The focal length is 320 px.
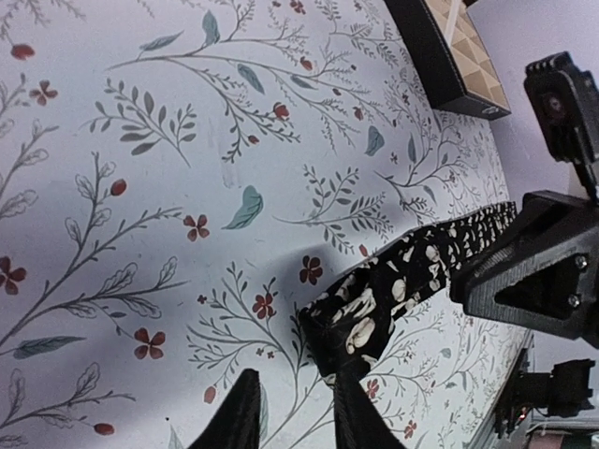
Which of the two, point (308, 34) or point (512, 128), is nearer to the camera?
point (308, 34)

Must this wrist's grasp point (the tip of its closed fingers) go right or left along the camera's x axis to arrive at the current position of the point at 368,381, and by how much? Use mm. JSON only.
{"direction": "right", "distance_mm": 46}

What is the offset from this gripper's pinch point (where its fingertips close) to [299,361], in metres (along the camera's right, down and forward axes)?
(0.001, 0.023, 0.064)

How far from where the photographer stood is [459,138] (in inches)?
14.93

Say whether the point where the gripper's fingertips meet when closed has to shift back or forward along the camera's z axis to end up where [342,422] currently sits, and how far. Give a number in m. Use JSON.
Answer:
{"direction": "back", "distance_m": 0.028}

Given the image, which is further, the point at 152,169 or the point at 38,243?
the point at 152,169

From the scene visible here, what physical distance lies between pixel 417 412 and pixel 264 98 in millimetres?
262

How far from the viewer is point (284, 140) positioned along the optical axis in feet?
0.59

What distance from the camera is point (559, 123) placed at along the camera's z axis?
11.5cm

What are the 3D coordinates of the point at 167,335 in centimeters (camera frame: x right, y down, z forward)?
(-5.3, 4.7, 11.8)

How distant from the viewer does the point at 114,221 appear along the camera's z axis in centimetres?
11.3

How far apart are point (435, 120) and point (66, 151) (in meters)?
0.35

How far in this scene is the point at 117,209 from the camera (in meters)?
0.12

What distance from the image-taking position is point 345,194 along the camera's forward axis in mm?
204

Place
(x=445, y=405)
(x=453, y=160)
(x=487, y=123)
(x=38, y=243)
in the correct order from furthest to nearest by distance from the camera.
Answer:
(x=487, y=123) → (x=453, y=160) → (x=445, y=405) → (x=38, y=243)

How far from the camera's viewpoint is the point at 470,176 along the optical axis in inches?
14.80

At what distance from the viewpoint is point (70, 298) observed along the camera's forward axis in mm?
97

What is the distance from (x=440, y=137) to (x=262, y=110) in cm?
24.7

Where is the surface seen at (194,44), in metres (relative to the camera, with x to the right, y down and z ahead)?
(-0.056, -0.096, 0.150)

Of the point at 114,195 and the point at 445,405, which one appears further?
the point at 445,405

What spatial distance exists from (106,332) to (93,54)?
12.2cm

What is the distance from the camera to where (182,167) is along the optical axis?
0.14 m

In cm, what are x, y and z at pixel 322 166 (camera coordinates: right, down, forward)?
(1.6, -3.3, 19.5)

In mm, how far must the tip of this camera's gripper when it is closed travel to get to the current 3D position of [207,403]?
57

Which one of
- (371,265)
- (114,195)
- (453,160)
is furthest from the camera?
(453,160)

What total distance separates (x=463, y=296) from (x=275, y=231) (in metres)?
0.10

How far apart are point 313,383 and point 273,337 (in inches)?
1.53
